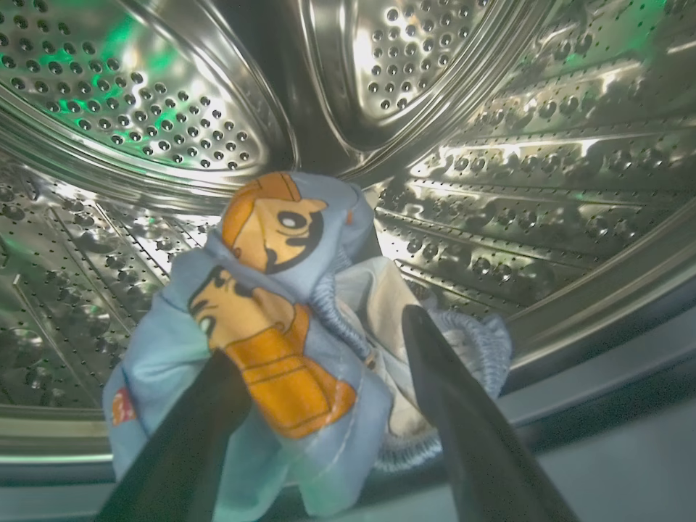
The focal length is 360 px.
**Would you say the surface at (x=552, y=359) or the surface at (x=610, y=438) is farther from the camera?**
the surface at (x=552, y=359)

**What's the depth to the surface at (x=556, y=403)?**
about 0.138 m

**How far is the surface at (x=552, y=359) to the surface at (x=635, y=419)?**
about 0.033 m

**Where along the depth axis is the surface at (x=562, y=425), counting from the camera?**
about 0.132 m

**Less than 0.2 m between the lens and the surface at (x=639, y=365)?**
yep

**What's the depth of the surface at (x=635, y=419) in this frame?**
about 0.118 m

